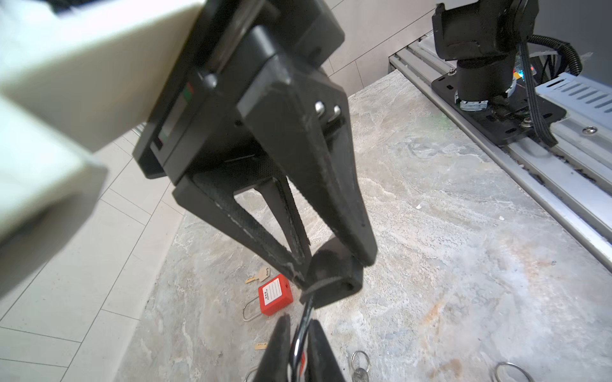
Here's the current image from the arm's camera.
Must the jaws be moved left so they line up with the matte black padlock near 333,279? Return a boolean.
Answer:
false
